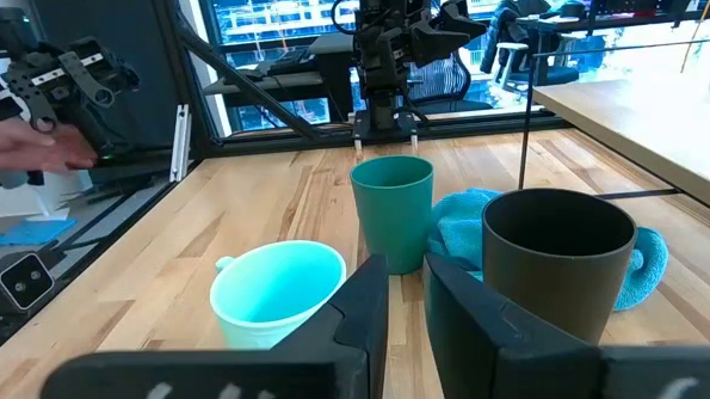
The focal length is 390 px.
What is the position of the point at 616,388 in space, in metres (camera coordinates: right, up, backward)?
(0.024, -0.018, -0.034)

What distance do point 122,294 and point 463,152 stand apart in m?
0.539

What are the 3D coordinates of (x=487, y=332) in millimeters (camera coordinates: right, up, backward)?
(22, -22, -62)

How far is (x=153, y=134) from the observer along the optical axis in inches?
33.24

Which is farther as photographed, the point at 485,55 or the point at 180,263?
the point at 485,55

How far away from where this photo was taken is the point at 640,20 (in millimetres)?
2074

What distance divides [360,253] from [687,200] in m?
0.404

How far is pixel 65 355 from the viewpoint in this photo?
336 mm

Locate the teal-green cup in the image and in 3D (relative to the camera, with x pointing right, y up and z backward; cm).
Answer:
[391, 212], at (3.3, -1.1, -34.0)

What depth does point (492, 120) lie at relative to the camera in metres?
0.778

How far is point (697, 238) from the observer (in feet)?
1.249

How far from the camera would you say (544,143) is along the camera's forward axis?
25.93 inches

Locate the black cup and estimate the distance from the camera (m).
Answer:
[559,268], 0.174 m

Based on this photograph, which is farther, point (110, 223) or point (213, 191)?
point (213, 191)

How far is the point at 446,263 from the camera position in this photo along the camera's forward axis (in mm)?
96

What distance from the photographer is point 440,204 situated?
1.353 ft

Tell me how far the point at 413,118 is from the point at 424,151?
0.110 m

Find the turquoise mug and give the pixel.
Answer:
(279, 290)

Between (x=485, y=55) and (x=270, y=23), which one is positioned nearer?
(x=485, y=55)

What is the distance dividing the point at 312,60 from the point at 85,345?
108.2 cm
